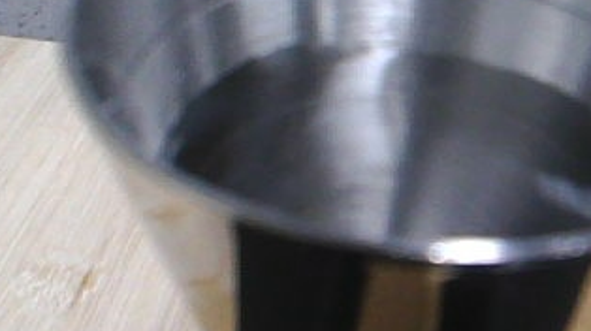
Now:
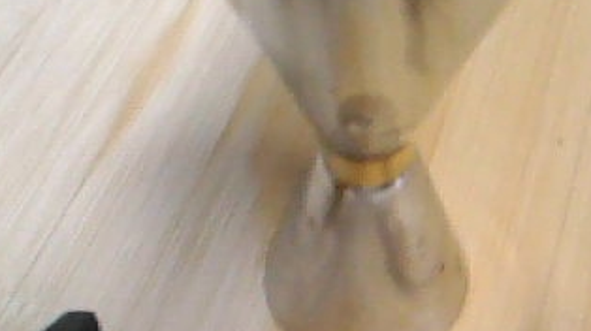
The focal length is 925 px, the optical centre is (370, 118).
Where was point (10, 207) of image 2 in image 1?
out of view
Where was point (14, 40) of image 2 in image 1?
out of view
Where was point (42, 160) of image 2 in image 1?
out of view
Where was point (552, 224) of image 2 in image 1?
out of view
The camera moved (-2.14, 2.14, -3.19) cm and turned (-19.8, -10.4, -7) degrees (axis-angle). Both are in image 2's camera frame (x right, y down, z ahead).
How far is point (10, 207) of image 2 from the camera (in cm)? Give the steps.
Same point in image 1: out of view, so can't triangulate
Depth ≈ 19.3 cm
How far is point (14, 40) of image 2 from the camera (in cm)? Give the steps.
Same point in image 1: out of view, so can't triangulate
Depth ≈ 21.8 cm
